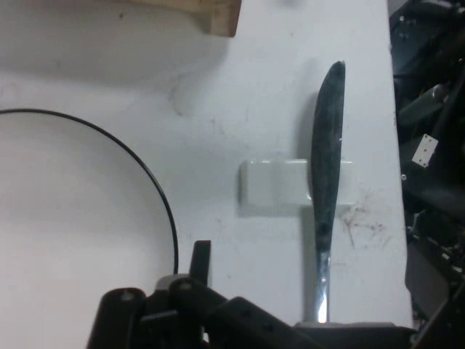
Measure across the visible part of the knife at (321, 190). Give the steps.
Actual size ≈ 1.7 cm
Edges: (310, 190), (338, 191)
Size in the image = √((338 − 310)² + (191 − 190)²) = 28 px
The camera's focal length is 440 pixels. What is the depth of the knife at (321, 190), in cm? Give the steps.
Depth = focal length × actual size / size in the image = 440 × 1.7 / 28 = 26.7 cm
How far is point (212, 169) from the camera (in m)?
0.285
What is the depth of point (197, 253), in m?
0.162
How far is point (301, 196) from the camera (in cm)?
27.2
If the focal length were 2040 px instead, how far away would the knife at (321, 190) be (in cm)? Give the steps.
Depth = focal length × actual size / size in the image = 2040 × 1.7 / 28 = 123.9 cm
